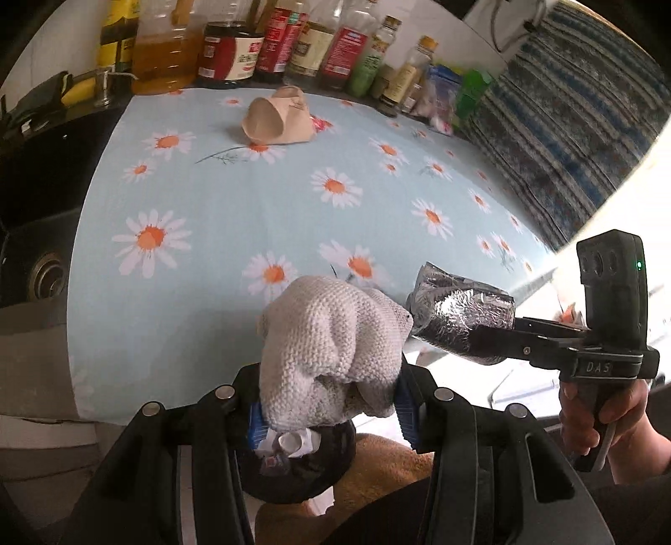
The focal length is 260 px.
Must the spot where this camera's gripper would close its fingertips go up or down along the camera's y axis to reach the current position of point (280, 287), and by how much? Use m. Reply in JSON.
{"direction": "up", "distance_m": 0.030}

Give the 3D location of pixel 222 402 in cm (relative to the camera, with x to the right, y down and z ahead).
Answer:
(-3.6, 3.8, 6.9)

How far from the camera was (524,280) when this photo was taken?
34.7 centimetres

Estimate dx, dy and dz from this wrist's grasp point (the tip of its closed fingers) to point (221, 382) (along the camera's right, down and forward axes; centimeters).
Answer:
(-7.0, 2.7, 0.6)

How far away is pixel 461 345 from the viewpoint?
15.7 centimetres

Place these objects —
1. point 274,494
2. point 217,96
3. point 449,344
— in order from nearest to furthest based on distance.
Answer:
point 449,344 → point 217,96 → point 274,494

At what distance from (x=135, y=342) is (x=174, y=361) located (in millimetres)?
30

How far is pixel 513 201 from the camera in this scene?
1.735 ft

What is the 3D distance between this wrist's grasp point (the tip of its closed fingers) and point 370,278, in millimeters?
99

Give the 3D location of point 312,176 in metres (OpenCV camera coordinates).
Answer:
(-0.026, -0.108, 0.255)

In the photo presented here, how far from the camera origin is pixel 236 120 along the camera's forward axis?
0.863 feet

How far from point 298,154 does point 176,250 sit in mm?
174

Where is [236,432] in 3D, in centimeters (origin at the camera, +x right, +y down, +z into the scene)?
(-2.9, 4.4, 6.2)

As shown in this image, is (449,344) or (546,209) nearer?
(449,344)

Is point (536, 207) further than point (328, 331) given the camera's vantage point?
Yes

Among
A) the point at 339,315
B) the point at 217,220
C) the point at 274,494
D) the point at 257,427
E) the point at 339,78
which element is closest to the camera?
the point at 257,427

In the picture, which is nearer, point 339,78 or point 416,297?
point 416,297

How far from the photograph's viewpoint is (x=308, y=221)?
8.78 inches

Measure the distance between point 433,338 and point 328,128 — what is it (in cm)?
31.4

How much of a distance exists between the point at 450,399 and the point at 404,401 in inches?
0.64

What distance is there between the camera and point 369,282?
0.706ft

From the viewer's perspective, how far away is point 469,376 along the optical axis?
1.29 metres

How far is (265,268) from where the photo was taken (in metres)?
0.18

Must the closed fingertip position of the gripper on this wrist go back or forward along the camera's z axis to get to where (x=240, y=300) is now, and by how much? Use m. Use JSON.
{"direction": "forward", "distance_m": 0.036}

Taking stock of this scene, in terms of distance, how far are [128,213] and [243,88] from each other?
30.2cm

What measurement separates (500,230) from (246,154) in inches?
16.48

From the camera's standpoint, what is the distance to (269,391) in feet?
0.25
